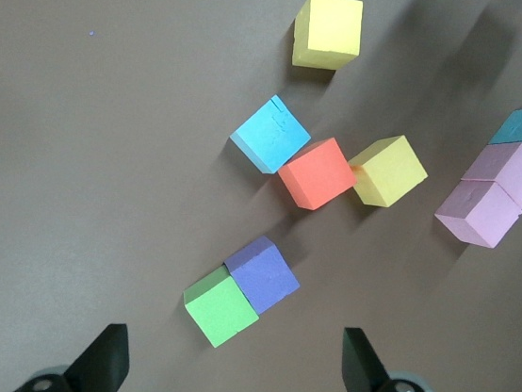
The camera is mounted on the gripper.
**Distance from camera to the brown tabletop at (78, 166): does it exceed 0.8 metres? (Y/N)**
N

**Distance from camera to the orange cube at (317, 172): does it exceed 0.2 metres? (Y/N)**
Y

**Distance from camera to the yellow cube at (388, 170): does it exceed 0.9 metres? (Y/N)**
N

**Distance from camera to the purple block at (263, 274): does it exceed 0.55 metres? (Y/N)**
N

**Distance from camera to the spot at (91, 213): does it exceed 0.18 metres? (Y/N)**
Y

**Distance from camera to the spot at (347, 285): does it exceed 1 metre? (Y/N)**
N

